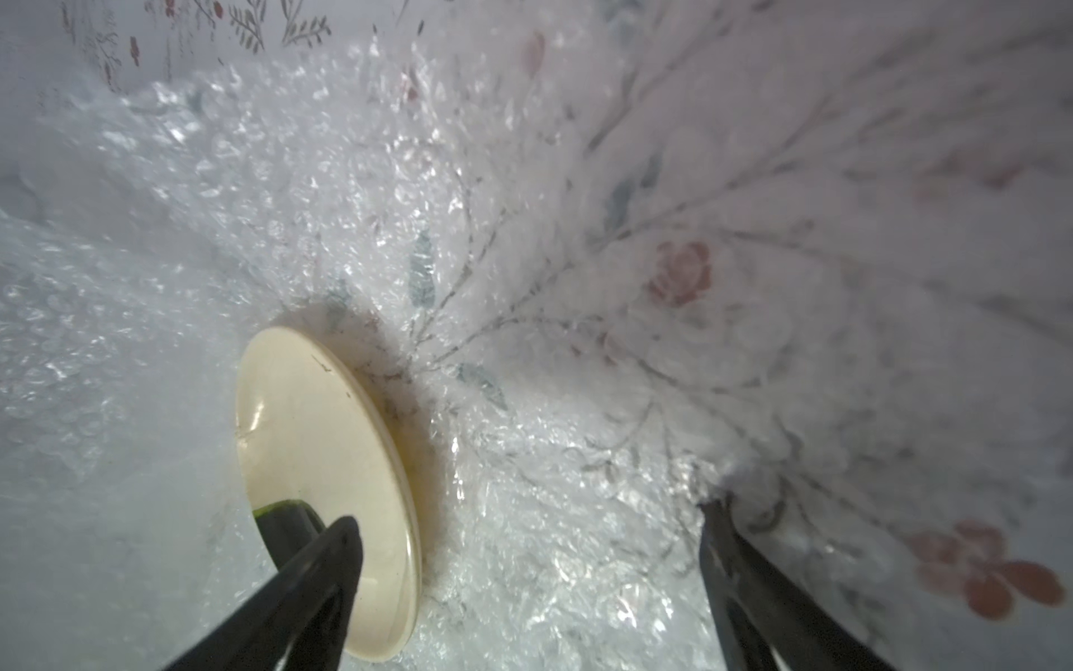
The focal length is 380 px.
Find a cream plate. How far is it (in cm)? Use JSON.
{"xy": [318, 455], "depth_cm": 20.8}
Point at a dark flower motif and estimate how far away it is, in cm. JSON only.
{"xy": [967, 569], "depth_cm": 7.3}
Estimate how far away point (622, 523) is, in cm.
11.2
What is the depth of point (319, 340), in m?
0.188
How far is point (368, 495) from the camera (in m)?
0.186
